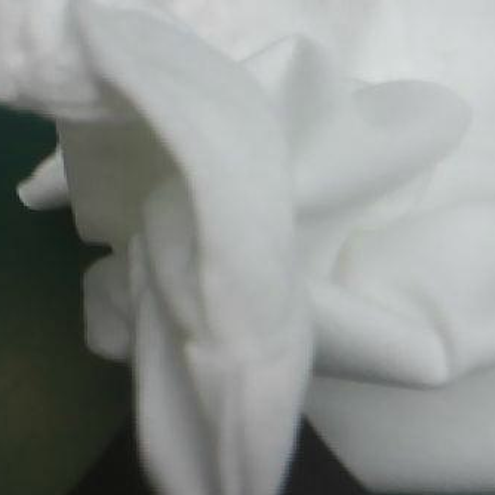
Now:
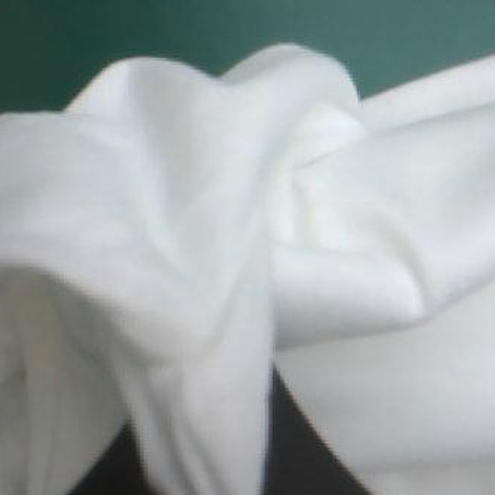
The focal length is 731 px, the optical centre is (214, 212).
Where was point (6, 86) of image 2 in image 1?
out of view
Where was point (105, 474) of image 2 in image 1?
on the gripper
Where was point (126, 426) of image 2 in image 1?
on the gripper
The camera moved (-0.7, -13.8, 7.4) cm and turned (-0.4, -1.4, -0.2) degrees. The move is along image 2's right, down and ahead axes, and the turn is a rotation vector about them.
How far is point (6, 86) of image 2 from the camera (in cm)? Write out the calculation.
In image 1: out of view, so can't triangulate
Depth ≈ 17.7 cm
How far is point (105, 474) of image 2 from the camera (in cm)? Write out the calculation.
In image 1: it moves with the camera, so can't triangulate
Depth ≈ 8.1 cm
